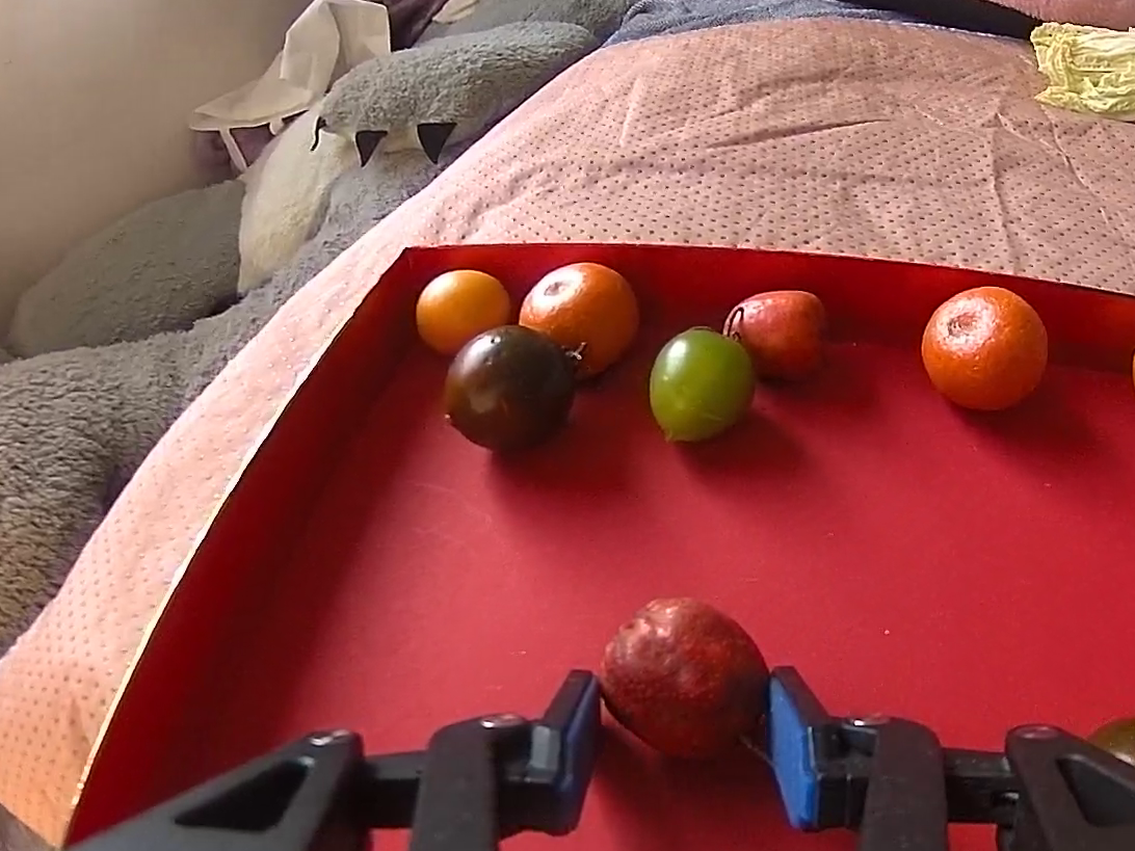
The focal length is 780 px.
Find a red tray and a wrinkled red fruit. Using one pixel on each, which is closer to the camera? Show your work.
Red tray: at (1066, 561), depth ≈ 20.1 cm
Wrinkled red fruit: at (685, 679), depth ≈ 14.6 cm
Depths: 14.6 < 20.1
Closer to the camera: wrinkled red fruit
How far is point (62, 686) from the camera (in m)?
0.19
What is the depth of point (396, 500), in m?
0.22
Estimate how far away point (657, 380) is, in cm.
22.1
